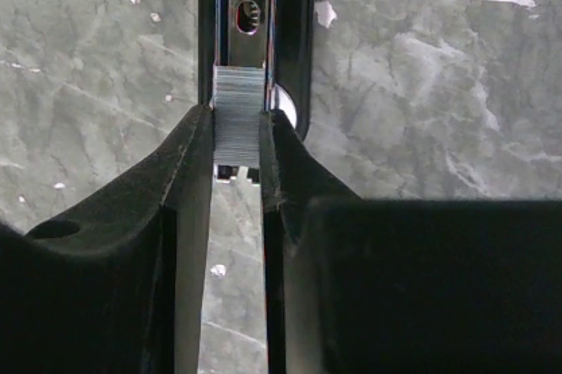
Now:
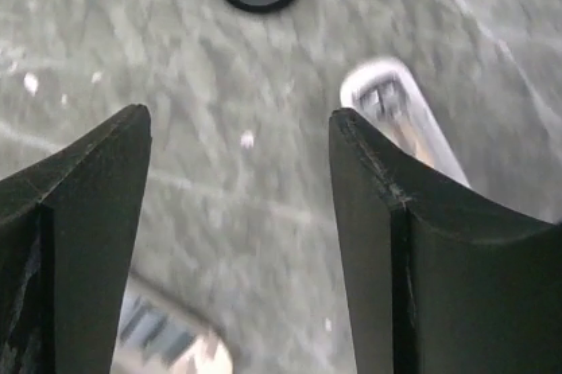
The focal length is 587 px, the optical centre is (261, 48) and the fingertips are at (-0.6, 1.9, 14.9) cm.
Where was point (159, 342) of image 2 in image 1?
out of view
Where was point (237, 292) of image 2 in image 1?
out of view
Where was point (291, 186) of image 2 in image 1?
[258, 319]
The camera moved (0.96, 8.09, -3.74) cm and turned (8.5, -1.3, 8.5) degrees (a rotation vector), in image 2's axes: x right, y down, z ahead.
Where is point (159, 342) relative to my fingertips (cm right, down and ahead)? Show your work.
In image 1: out of view, so can't triangulate
Depth by eye ≈ 26.7 cm
Right of the camera = (x - centre x) * depth / focal length = (159 - 261) * 26.7 / 587 = -4.6 cm
Down from the camera = (y - centre y) * depth / focal length = (342 - 48) * 26.7 / 587 = 13.4 cm
Offset = (right, down, depth) - fingertips = (-4.6, 13.4, 26.7) - (-0.6, 1.9, 14.9) = (-4.0, 11.5, 11.8) cm
If I closed now, would that point be between the fingertips? no
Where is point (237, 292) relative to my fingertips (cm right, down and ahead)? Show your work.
In image 1: out of view, so can't triangulate
Depth by eye ≈ 26.7 cm
Right of the camera = (x - centre x) * depth / focal length = (237 - 261) * 26.7 / 587 = -1.1 cm
Down from the camera = (y - centre y) * depth / focal length = (292 - 48) * 26.7 / 587 = 11.1 cm
Offset = (right, down, depth) - fingertips = (-1.1, 11.1, 26.7) - (-0.6, 1.9, 14.9) = (-0.5, 9.2, 11.8) cm
If I closed now, would that point be between the fingertips? no
